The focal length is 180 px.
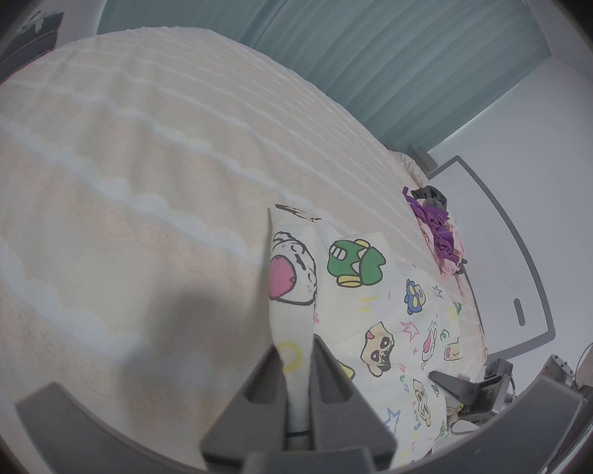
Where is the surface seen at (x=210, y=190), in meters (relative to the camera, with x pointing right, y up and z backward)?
(-0.064, 0.036, -0.123)

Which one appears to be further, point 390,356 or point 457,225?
point 457,225

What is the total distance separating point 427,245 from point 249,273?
21.44 inches

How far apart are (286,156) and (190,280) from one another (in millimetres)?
181

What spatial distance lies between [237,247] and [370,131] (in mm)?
1633

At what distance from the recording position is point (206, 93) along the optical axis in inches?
7.29

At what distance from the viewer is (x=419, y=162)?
4.446 ft

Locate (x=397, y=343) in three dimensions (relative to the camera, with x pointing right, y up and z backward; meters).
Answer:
(0.083, -0.087, -0.117)

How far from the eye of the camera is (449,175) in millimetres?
1131

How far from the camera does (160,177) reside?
102 millimetres

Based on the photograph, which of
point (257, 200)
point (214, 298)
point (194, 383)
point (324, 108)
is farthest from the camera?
point (324, 108)

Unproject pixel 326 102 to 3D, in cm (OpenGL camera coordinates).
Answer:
(13.3, 59.9, -66.8)

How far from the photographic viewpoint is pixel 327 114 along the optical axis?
20.13 inches

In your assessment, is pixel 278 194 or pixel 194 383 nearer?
pixel 194 383

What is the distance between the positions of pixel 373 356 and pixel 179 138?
232 millimetres

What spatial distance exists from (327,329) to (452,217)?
140.3 cm

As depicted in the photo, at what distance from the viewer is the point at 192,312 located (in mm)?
79

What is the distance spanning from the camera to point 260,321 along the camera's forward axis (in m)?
0.098

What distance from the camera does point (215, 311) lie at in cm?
8.6

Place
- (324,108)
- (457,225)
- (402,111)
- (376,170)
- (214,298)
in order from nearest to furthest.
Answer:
(214,298)
(376,170)
(324,108)
(457,225)
(402,111)

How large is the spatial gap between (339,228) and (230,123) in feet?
0.575

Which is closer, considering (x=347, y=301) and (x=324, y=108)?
(x=347, y=301)

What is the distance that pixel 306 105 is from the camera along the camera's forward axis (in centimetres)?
42.3
